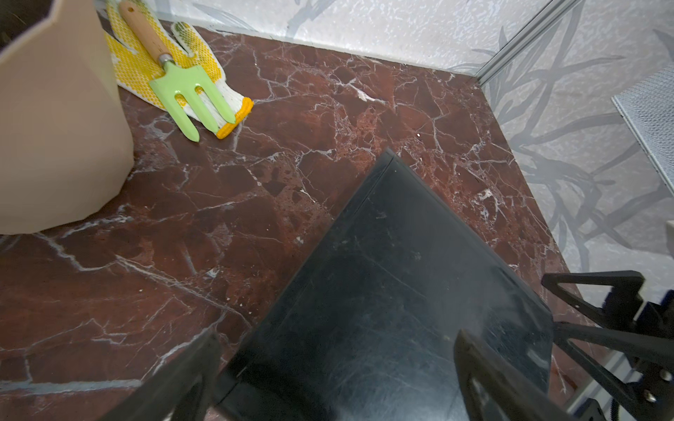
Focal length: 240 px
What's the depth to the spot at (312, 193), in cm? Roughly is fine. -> 35 cm
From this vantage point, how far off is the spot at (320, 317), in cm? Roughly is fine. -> 12 cm
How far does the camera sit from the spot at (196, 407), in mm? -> 82 mm
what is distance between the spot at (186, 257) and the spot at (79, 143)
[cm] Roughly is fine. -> 14 cm
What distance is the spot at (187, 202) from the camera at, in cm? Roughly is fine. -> 28 cm
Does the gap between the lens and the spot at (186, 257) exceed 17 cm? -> Yes
